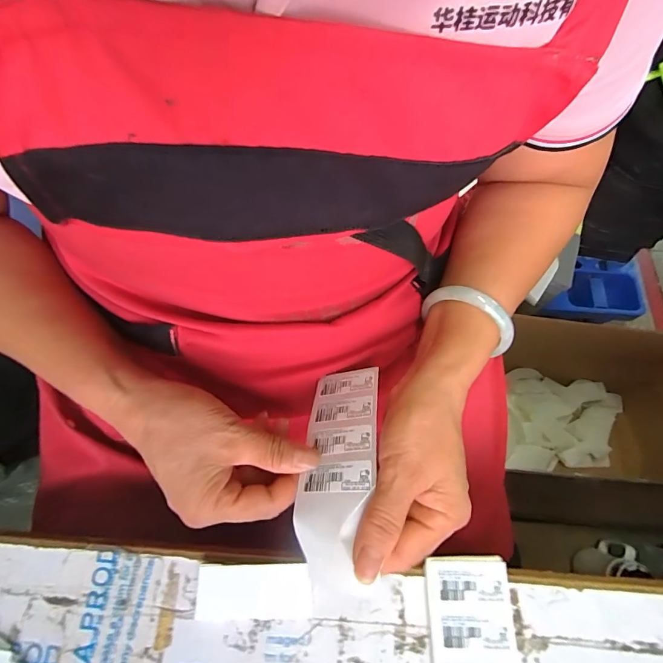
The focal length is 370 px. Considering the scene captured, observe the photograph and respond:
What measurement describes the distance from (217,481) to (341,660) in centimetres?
15.1

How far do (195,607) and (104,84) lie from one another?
1.002ft

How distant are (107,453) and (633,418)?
45.53 inches

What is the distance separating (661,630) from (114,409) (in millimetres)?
387

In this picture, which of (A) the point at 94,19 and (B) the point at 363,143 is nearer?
(A) the point at 94,19

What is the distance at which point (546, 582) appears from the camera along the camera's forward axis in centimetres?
25.7

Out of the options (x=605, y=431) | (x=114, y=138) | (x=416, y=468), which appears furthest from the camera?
(x=605, y=431)

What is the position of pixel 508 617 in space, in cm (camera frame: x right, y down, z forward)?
(11.8, 19.0, 24.3)

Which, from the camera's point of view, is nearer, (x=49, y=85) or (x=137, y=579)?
(x=49, y=85)

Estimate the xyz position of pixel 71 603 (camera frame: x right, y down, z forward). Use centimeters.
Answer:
(-18.0, 18.9, 25.3)

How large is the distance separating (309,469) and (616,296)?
1139 mm

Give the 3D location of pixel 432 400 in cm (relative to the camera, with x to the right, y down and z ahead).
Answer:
(6.2, 4.3, 22.5)

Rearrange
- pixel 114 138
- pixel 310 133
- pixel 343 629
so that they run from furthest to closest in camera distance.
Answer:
1. pixel 343 629
2. pixel 310 133
3. pixel 114 138

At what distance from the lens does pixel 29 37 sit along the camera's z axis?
0.389 feet

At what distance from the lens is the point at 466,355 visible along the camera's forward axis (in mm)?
243

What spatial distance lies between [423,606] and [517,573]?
7.4 centimetres

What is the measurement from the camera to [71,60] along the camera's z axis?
4.98 inches

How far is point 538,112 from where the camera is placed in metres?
0.194

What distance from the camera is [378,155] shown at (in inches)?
7.09

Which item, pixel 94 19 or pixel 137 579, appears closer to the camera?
pixel 94 19

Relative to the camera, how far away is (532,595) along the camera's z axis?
0.253 meters

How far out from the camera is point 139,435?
0.707 ft

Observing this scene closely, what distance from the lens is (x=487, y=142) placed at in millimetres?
194
